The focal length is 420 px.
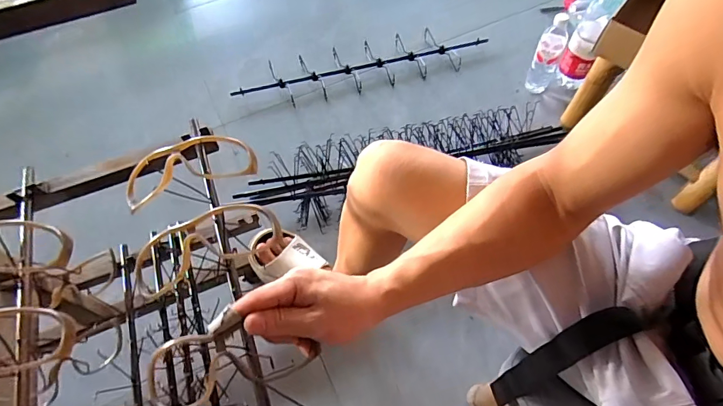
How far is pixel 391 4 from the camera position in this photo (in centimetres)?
149.7

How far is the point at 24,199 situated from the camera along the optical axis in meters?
0.488

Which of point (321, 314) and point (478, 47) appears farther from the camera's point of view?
point (478, 47)

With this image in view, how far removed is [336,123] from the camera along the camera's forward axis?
1007 millimetres

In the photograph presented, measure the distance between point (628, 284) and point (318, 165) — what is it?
24.60 inches

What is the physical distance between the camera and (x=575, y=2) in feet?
3.733

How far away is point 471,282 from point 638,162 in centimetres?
16.4

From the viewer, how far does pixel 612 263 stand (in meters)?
0.436

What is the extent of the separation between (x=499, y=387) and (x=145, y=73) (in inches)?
54.54

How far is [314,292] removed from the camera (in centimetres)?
33.1

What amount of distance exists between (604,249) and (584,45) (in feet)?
2.503

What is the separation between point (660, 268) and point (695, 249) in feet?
0.303

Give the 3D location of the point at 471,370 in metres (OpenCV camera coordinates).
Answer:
(0.210, 0.318, 0.794)

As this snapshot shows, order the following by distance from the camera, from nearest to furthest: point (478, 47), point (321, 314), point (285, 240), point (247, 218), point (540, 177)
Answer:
point (321, 314)
point (540, 177)
point (247, 218)
point (285, 240)
point (478, 47)

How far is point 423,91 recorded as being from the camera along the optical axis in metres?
1.064

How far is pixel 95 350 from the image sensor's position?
526mm

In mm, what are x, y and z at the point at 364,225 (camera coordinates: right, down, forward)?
(4, 28, 527)

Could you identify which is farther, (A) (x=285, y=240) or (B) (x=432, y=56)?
(B) (x=432, y=56)

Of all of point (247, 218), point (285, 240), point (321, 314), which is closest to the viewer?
point (321, 314)

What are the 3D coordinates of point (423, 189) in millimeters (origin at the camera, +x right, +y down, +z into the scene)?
(66, -14, 443)

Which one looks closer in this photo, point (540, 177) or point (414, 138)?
point (540, 177)

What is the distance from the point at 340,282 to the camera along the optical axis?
34.5 cm

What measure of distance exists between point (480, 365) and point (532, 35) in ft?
2.852
